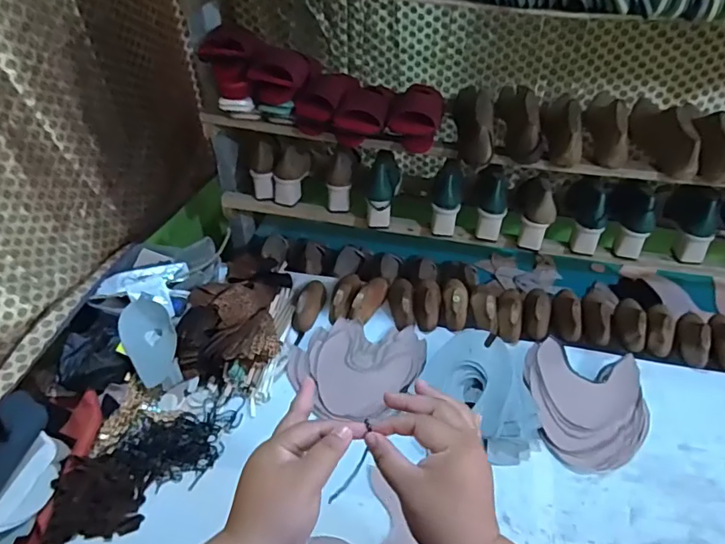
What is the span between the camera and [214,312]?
3.165ft

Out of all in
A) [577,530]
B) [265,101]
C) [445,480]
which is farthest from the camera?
[265,101]

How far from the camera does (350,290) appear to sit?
3.413 feet

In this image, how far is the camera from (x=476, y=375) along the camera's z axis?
2.861ft

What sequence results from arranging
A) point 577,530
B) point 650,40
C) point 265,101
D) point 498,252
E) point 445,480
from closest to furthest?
point 445,480 → point 577,530 → point 265,101 → point 650,40 → point 498,252

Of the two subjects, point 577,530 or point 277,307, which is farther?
point 277,307

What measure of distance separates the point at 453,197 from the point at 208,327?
536 millimetres

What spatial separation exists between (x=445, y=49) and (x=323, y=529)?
3.315 ft

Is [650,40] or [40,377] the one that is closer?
[40,377]

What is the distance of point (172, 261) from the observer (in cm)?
110.3

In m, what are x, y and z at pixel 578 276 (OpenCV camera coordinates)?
(0.569, 0.011, 1.350)

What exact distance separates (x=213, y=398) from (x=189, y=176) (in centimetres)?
72.1

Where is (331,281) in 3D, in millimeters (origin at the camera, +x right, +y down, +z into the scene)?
(-68, 21, 1122)

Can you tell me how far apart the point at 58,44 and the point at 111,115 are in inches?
6.79

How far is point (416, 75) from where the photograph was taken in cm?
122.0

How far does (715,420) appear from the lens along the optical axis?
2.811 ft

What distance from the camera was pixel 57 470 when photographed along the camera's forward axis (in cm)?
78.0

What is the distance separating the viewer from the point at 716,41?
1048mm

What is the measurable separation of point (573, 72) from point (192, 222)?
1.049 m

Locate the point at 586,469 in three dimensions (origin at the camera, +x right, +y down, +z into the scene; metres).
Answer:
(0.347, 0.306, 0.794)

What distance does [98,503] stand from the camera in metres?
0.725

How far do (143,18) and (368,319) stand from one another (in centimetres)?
78.7

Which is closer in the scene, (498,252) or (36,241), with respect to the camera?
(36,241)
